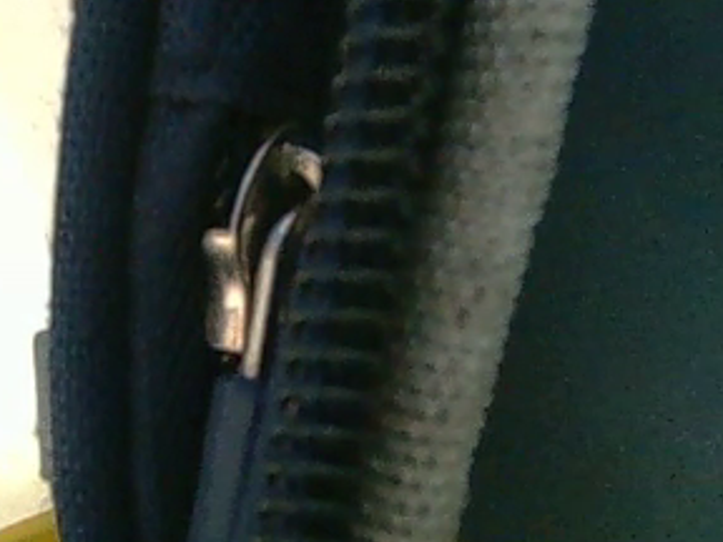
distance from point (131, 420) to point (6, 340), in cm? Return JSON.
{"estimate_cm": 69.1}
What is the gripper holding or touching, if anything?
Can't tell; no contact visible
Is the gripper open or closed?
It can't be told from this photo, as no gripper fingers are clearly in view.
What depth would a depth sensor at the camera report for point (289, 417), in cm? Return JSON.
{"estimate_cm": 5.3}
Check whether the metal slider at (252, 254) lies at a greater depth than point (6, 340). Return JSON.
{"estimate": false}
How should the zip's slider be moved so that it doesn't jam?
Pull gently along the teeth
